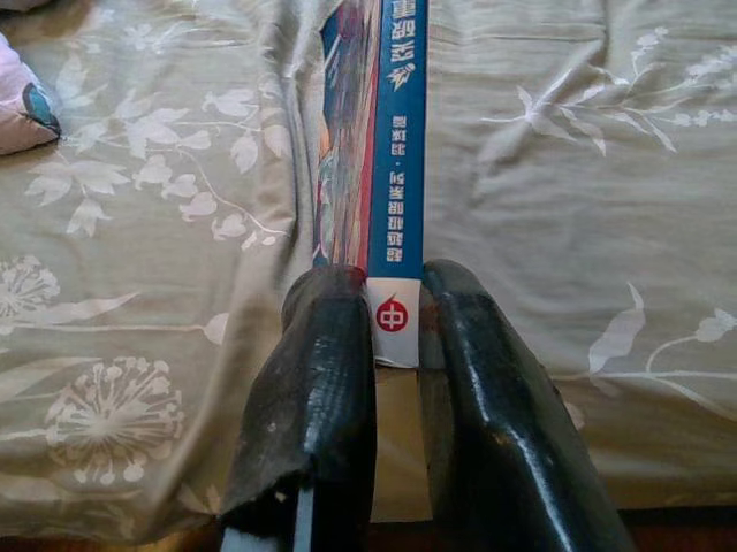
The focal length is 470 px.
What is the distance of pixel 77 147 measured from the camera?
36.2cm

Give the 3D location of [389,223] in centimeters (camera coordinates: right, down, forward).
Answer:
(0.5, -0.9, 8.9)

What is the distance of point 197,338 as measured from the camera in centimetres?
29.5

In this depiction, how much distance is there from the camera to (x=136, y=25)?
41.6 centimetres

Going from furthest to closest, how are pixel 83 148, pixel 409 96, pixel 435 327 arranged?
pixel 83 148 > pixel 409 96 > pixel 435 327

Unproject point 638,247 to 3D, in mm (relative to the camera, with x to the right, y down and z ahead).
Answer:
(192, -16, 318)

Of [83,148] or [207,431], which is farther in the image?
[83,148]

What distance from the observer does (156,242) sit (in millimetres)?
326

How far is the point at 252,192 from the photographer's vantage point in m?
0.341

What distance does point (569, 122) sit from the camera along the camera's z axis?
1.205ft

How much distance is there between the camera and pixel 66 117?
0.373 meters

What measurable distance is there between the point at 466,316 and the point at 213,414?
24.9 cm

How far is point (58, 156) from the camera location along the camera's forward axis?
35.8 cm

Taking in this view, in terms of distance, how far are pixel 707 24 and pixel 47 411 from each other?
61.1 cm

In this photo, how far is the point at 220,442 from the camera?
11.07 inches

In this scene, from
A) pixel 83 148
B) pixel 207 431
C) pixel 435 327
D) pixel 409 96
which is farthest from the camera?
pixel 83 148

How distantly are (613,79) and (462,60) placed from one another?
12.9 cm

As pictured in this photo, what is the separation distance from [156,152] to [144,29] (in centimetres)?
14.2

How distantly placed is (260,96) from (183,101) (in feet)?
0.209

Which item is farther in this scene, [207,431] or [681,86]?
[681,86]

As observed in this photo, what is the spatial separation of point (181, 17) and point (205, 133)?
139mm

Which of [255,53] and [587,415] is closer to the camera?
[587,415]

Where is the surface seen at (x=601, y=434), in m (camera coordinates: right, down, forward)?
(0.149, 0.102, 0.285)
